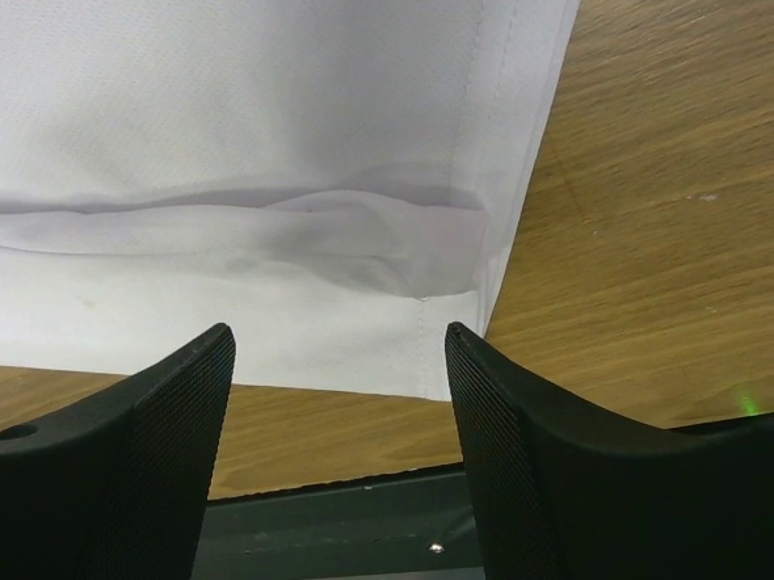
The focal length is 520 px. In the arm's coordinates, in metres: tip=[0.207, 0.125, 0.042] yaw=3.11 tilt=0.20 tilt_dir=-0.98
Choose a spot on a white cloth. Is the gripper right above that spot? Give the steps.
White cloth: pixel (277, 143)
Where the gripper would land: (349, 266)
Offset right in the image ≈ -0.018 m
Offset up in the image ≈ 0.045 m
Image right, in the arm's axes = (cos(yaw), sin(yaw)) = (cos(3.11), sin(3.11)) = (-1.000, 0.032)
Image up, in the arm's axes = (-sin(yaw), cos(yaw)) = (-0.032, -1.000)
Move = offset right * image right + offset up * image up = -0.018 * (-1.000, 0.032) + 0.045 * (-0.032, -1.000) = (0.017, -0.046) m
Goal = tip + move = (0.207, 0.125) + (0.017, -0.046) = (0.224, 0.079) m
Length of the move = sqrt(0.017^2 + (-0.046)^2) = 0.049 m
Lined up (within 0.02 m)? 0.049 >= 0.02, so no
